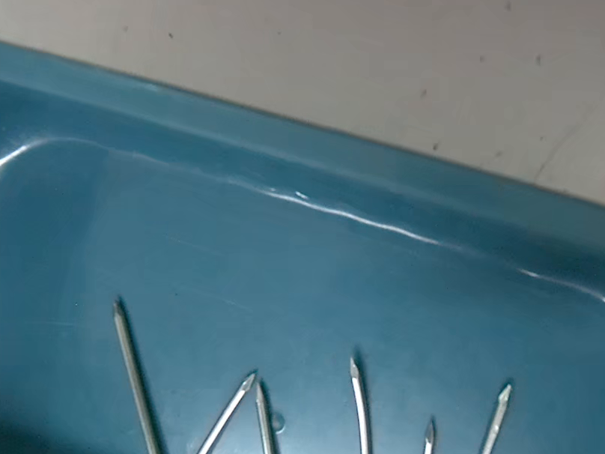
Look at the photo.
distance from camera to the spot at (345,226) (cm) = 14.1
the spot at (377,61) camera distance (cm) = 13.9
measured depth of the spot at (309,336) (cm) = 14.8
